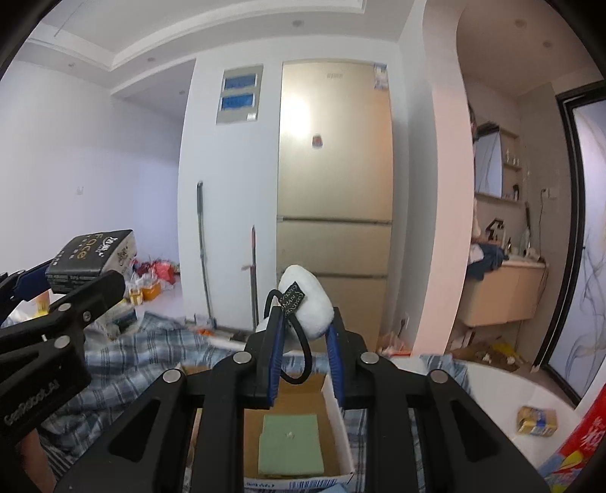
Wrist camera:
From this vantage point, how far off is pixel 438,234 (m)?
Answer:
1.027
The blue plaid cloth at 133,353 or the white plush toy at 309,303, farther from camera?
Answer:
blue plaid cloth
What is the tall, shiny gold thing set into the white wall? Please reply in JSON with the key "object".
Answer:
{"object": "fridge"}
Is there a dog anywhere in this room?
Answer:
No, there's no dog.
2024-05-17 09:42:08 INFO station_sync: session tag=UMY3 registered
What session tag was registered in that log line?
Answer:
The session tag registered was UMY3.
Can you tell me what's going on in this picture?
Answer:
A black robotic gripper holds a white, puffy object with a black loop above an open cardboard box, in a white-walled home with a tall fridge and a washroom area behind.
